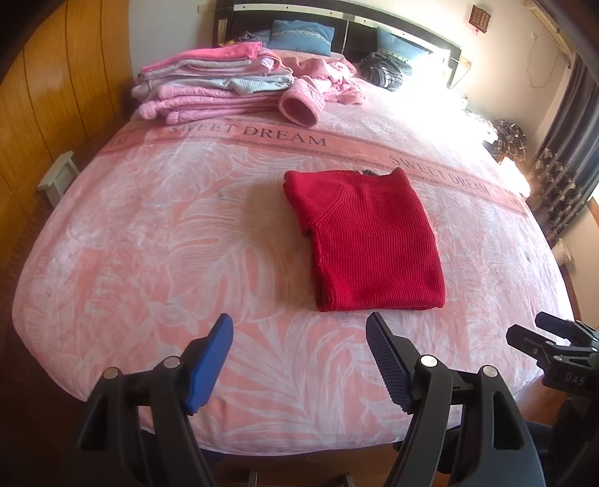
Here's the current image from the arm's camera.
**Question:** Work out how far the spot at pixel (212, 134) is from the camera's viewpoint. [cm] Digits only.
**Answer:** 47.1

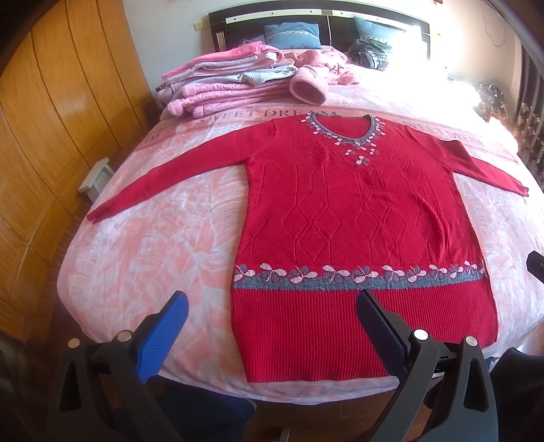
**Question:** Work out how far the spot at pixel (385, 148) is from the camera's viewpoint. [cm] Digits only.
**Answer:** 37.7

